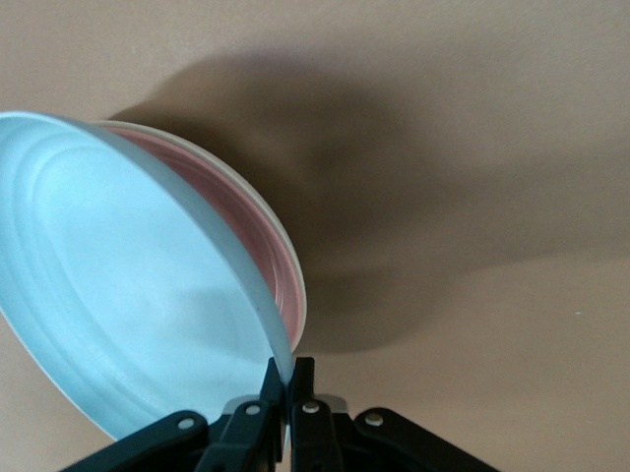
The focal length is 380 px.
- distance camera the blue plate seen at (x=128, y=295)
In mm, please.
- roughly 177 millimetres
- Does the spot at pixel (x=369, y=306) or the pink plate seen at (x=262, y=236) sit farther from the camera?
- the spot at pixel (x=369, y=306)
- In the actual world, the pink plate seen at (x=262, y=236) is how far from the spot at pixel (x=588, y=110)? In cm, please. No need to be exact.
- roughly 15 centimetres
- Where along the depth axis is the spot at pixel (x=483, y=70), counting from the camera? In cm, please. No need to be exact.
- roughly 16 centimetres
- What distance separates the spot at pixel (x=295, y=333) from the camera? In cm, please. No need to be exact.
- roughly 20 centimetres
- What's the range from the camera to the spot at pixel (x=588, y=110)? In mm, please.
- roughly 158 millimetres
